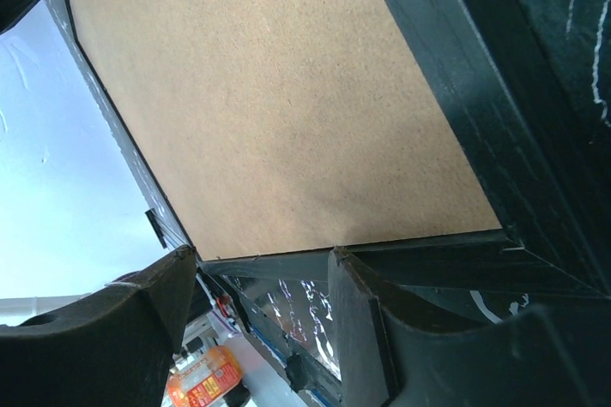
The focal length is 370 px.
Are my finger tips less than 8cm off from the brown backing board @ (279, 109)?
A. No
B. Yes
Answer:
B
